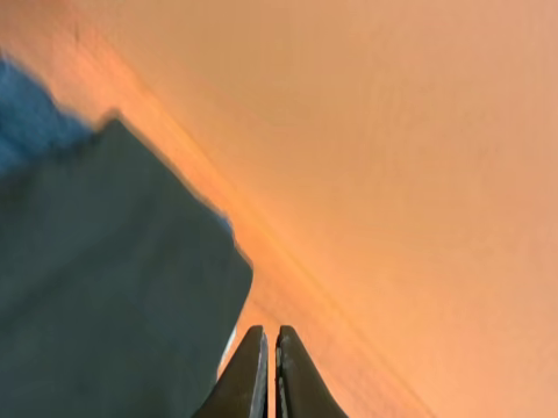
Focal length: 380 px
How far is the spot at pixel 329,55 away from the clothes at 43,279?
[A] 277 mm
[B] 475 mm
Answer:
[A] 277 mm
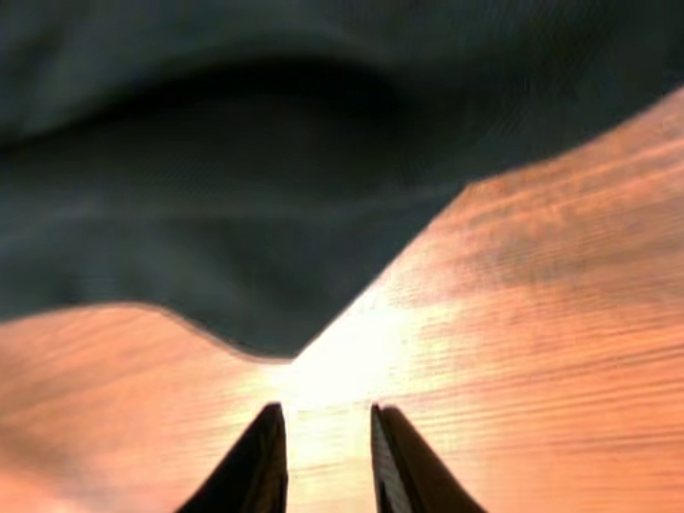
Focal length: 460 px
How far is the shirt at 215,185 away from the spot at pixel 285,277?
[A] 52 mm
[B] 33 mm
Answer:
[B] 33 mm
